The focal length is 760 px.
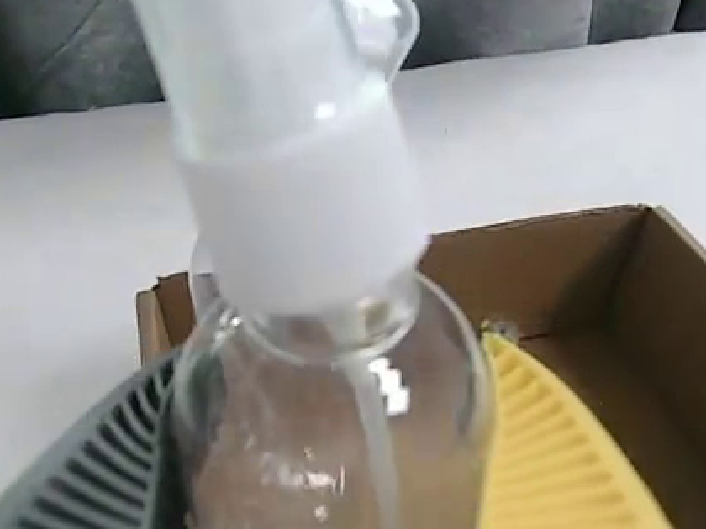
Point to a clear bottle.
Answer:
(321, 487)

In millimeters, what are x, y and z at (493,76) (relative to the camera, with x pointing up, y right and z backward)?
(105, 78, -423)

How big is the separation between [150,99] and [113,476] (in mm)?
364

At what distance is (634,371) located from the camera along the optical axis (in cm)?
26.3

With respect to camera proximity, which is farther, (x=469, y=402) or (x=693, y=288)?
(x=693, y=288)

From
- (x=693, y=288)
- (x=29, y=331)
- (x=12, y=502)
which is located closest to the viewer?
(x=12, y=502)

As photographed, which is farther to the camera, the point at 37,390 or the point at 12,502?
the point at 37,390

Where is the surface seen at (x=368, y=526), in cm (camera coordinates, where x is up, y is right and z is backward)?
(-3.3, 0.2, -9.9)

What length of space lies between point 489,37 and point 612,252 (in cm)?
21.8

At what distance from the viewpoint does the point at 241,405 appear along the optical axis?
0.326ft

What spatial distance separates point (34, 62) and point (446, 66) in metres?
0.227

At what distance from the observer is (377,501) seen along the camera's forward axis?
0.322ft

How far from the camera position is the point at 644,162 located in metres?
0.368

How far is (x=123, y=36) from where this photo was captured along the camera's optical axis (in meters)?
0.388

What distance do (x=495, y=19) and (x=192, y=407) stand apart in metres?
0.371

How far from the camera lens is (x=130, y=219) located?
0.344 meters

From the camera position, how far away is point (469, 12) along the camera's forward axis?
0.420 m

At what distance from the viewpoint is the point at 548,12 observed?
42.6cm
